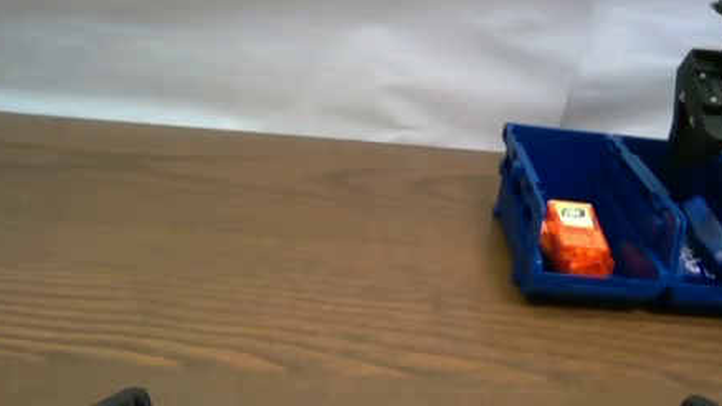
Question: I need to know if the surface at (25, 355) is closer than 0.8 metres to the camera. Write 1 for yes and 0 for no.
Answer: 1

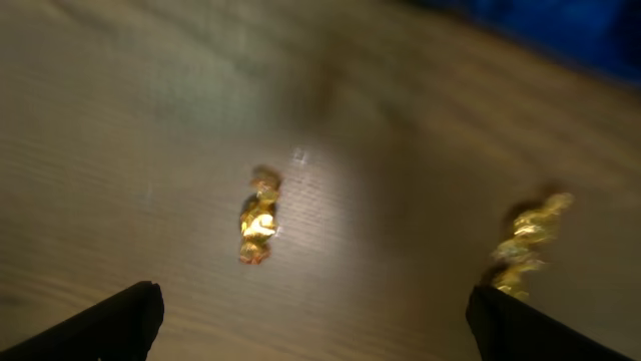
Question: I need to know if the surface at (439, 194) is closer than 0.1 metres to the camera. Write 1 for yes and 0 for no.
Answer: 0

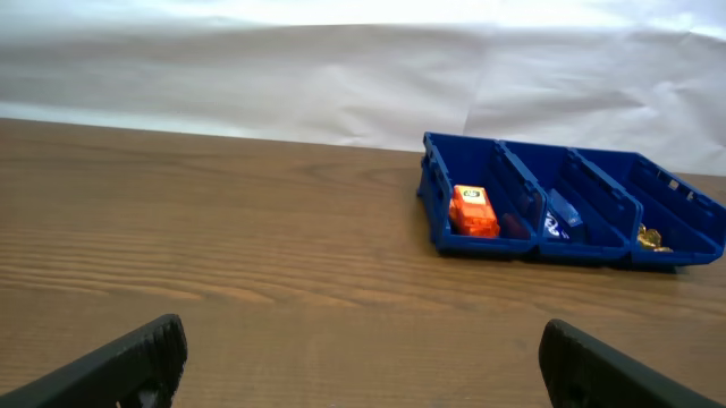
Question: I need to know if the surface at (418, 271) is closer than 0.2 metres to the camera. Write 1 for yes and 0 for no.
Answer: 0

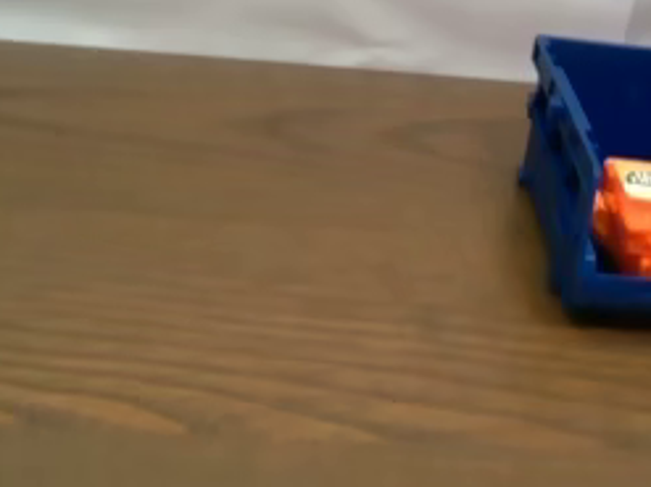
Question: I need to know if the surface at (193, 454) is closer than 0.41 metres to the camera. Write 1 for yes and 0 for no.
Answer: 1

